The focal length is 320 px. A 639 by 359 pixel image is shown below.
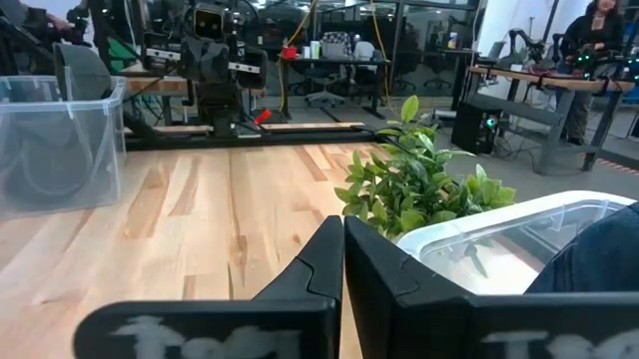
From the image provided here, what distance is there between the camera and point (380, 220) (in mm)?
300

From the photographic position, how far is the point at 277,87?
5.230 meters

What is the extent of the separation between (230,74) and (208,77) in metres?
0.046

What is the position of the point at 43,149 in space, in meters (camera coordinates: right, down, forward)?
(-0.338, -0.036, 0.395)

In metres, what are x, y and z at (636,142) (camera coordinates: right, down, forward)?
(3.837, -0.436, 3.881)

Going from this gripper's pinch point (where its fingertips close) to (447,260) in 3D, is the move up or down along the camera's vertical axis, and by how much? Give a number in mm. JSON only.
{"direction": "down", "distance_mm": 26}

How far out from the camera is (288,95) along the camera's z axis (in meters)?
5.169

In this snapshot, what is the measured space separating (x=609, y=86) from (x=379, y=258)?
392.3 centimetres

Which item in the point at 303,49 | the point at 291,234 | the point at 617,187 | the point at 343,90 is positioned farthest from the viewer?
the point at 343,90

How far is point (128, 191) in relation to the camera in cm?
50.3

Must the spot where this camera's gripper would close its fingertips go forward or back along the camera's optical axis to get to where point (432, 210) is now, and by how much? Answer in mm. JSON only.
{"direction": "forward", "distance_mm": 177}

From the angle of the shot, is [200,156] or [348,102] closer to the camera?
[200,156]

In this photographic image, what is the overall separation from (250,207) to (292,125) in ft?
1.554

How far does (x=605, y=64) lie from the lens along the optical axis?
292.5 centimetres

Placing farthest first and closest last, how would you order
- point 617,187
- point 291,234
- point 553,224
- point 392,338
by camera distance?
1. point 617,187
2. point 291,234
3. point 553,224
4. point 392,338

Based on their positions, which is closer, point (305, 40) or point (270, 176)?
point (270, 176)

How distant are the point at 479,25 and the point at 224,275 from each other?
522.1 cm

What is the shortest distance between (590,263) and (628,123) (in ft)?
18.150

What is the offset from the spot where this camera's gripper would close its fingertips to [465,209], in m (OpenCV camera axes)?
(0.114, 0.008, 0.164)

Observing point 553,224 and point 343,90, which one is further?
point 343,90

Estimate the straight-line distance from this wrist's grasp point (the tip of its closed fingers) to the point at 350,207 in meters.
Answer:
0.209

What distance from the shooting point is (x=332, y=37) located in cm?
470.8

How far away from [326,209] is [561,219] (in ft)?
1.009

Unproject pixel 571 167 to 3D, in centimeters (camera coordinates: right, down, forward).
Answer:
(258.1, -11.5, 327.6)

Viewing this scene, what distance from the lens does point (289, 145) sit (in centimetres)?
75.0

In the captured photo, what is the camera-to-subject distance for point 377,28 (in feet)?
15.758

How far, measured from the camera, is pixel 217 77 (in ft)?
1.654
